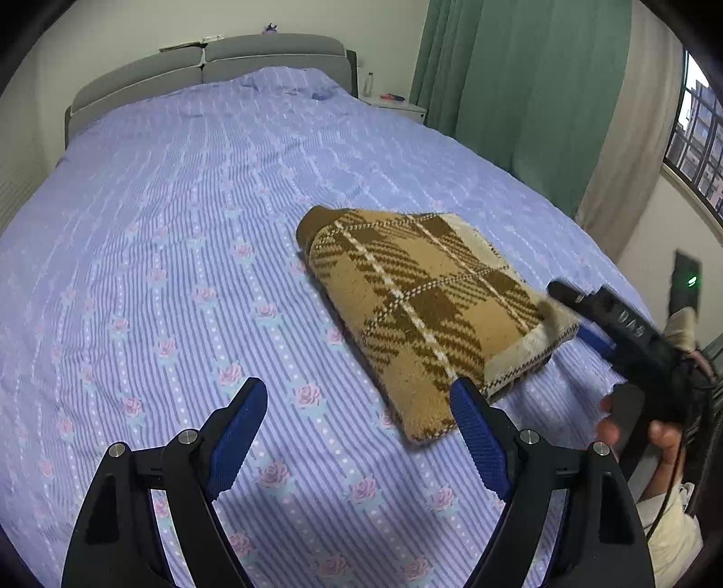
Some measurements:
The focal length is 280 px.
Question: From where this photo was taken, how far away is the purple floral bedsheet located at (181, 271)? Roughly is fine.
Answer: Approximately 25 centimeters

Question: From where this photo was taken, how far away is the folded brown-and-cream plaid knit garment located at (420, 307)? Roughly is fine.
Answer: Approximately 19 centimeters

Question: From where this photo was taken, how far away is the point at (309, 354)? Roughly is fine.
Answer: Approximately 22 centimeters

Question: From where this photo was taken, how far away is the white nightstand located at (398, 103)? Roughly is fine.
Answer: Approximately 166 centimeters

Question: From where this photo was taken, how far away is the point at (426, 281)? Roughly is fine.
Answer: Approximately 20 centimeters

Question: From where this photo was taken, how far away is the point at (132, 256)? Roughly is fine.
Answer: Approximately 25 centimeters

